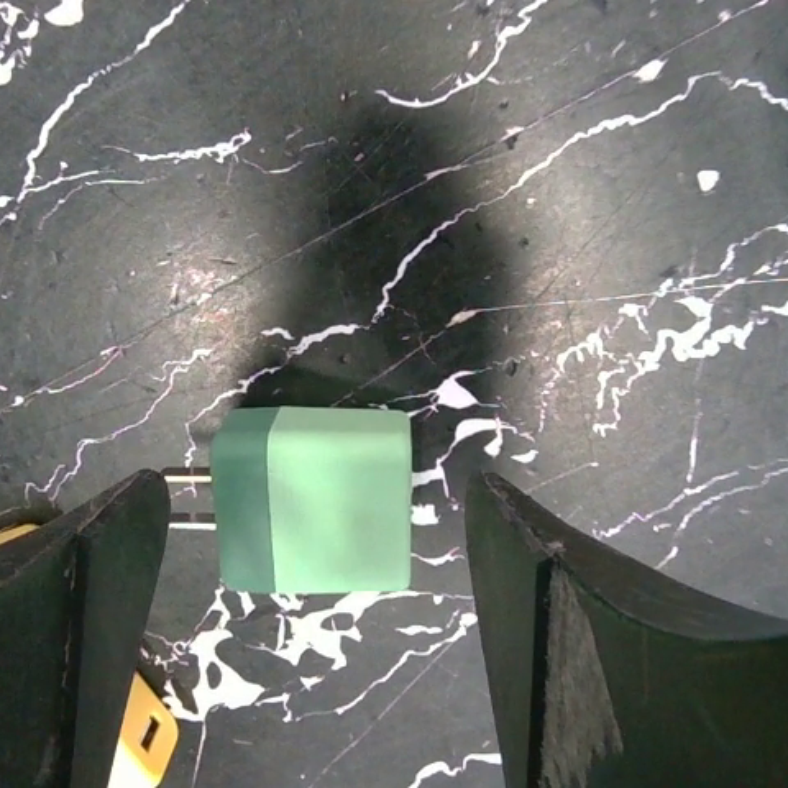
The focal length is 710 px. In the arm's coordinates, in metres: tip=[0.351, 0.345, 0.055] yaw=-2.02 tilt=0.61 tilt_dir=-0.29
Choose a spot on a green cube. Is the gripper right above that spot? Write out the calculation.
Green cube: at (311, 463)
Where the gripper would land: (318, 468)
Offset right in the picture ≈ -0.002 m
Offset up in the picture ≈ 0.001 m
Picture right, in the arm's axes = (cos(yaw), sin(yaw)) = (cos(-2.02), sin(-2.02)) = (-0.434, -0.901)
Picture up, in the arm's axes = (-sin(yaw), cos(yaw)) = (0.901, -0.434)
Move = offset right × picture right + offset up × picture up = -0.002 × (-0.434, -0.901) + 0.001 × (0.901, -0.434) = (0.002, 0.001) m
Target = tip + move = (0.351, 0.345) + (0.002, 0.001) = (0.353, 0.346) m
Distance to move = √(0.002² + 0.001²) = 0.002 m
Lined up (within 0.02 m)? 0.002 < 0.02, so yes
